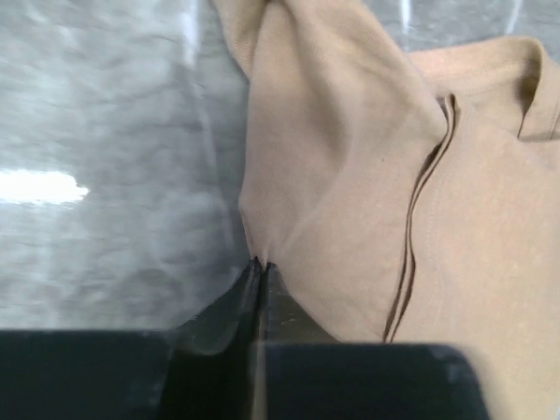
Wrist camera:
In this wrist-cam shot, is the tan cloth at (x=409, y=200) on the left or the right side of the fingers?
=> right
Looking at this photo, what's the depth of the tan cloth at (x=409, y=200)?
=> 16.7 cm
